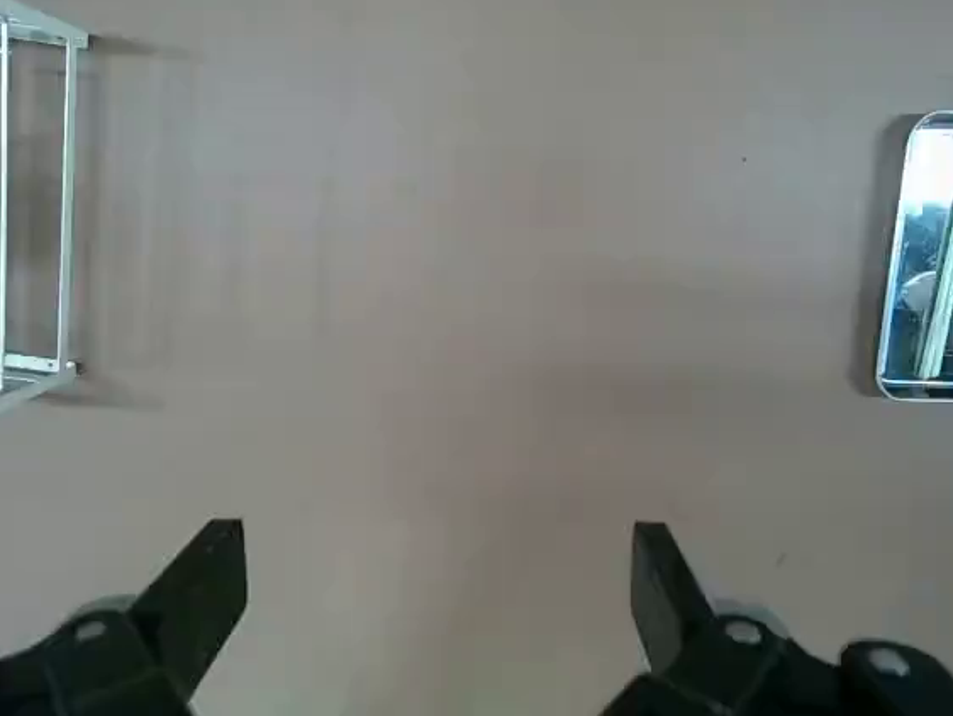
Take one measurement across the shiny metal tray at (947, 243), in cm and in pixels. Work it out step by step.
Real size ≈ 26.7 cm
Endpoints: (947, 112), (947, 399)
Size in the image = 399 - 112 = 287 px
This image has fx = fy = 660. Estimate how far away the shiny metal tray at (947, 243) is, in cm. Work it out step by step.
Depth = focal length * real size / size in the image = 660 * 26.7 / 287 = 61.4 cm
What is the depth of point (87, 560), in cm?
65.3
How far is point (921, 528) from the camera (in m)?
0.65
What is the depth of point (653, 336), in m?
0.62
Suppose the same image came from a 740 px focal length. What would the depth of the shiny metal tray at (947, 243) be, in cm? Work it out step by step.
Depth = focal length * real size / size in the image = 740 * 26.7 / 287 = 68.8 cm
